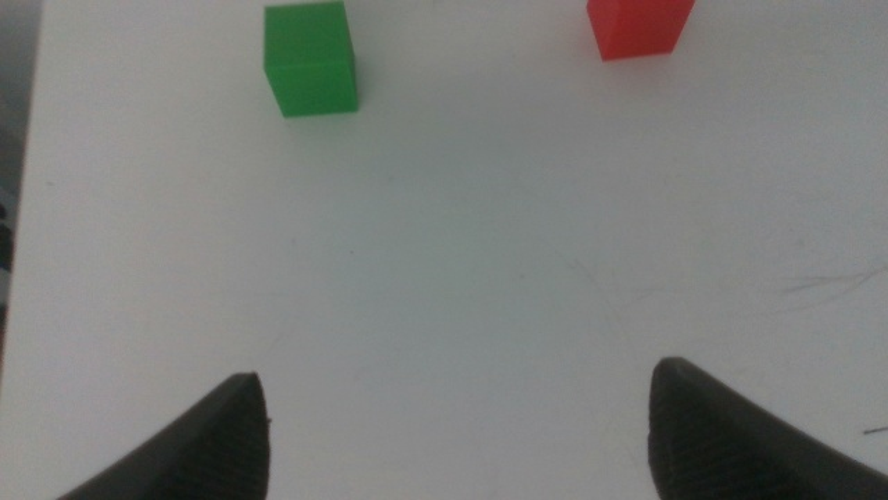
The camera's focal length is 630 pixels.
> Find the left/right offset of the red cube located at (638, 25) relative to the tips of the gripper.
Right by 124 millimeters.
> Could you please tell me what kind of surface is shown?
A pale, smooth surface with scuff marks.
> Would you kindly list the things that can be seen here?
A green block, a red block and two dark gripper fingers are in view on a pale surface.
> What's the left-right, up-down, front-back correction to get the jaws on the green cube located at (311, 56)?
Left by 85 millimeters / up by 45 millimeters / forward by 305 millimeters.
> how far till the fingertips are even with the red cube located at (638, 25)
337 millimeters.
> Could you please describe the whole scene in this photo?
The photo looks down at a pale, lightly scuffed surface with a green block near the top left and a red block at the top edge, partly cut off. Two dark gripper fingers reach in from the bottom corners, and the space between them is empty.
